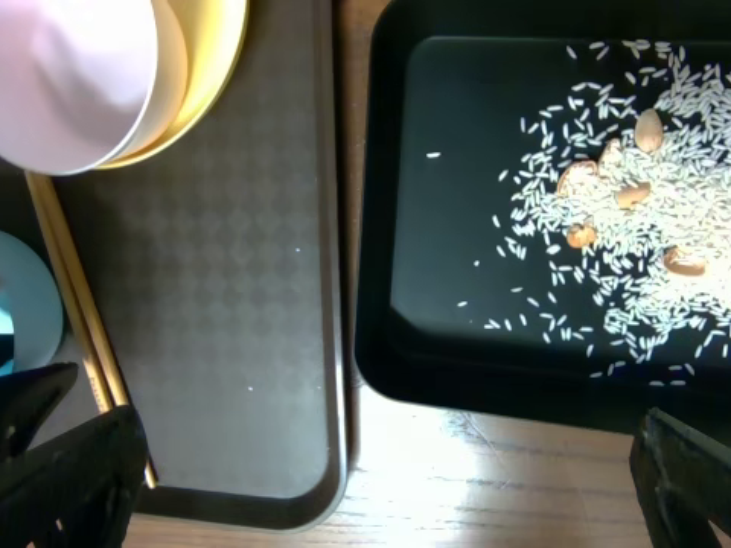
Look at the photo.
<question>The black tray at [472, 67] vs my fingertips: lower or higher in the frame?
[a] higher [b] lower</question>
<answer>[a] higher</answer>
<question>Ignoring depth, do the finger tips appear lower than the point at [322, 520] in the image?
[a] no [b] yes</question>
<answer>[a] no</answer>
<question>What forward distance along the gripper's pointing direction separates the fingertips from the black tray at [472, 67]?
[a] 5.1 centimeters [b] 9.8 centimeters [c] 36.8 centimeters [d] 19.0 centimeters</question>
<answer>[d] 19.0 centimeters</answer>
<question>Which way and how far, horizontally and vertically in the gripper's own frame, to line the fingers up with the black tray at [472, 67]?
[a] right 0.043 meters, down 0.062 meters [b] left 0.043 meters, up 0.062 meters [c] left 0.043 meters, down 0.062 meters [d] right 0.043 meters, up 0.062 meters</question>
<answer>[d] right 0.043 meters, up 0.062 meters</answer>
